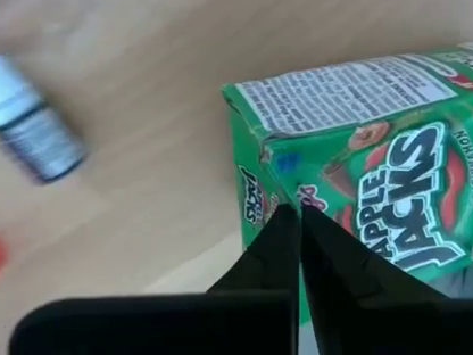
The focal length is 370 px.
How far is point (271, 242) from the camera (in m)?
0.080
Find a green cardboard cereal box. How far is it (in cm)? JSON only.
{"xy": [425, 142], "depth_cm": 10.8}
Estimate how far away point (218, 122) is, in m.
0.149
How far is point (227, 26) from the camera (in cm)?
13.2
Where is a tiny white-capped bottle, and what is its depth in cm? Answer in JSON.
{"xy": [14, 114], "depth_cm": 11.2}
